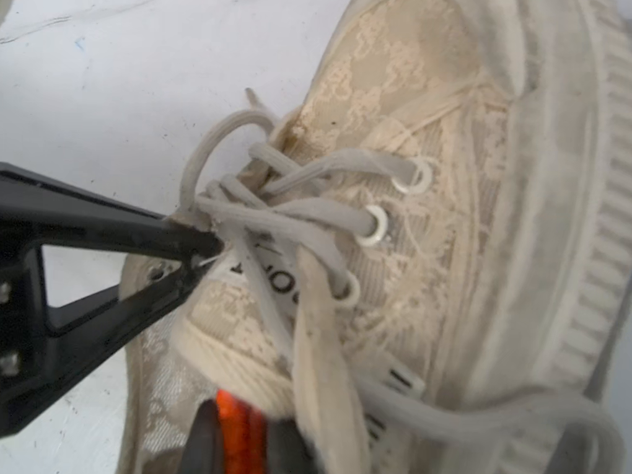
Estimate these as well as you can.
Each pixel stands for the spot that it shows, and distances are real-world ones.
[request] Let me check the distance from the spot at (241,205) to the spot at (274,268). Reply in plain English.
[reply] Straight-line distance, the spot at (241,205) to the spot at (274,268): 2.9 centimeters.
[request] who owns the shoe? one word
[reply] Unknown
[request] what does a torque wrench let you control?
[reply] how tight a fastener gets
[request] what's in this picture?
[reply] A worn beige lace-up shoe on a white surface, with black gripper fingers at its laces and something bright orange near the bottom edge.
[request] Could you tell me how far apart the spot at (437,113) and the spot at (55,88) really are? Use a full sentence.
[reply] The distance from the spot at (437,113) to the spot at (55,88) is 33.5 centimeters.
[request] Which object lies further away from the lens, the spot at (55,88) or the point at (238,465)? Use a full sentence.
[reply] Of the two, the spot at (55,88) and the point at (238,465), the farther is the spot at (55,88).
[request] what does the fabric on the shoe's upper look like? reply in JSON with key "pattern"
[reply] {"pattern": "mottled, lace-like"}
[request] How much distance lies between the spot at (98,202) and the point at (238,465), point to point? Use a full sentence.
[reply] The spot at (98,202) and the point at (238,465) sit about 8.1 centimeters from each other.
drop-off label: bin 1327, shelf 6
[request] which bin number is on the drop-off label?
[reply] The label says bin 1327.
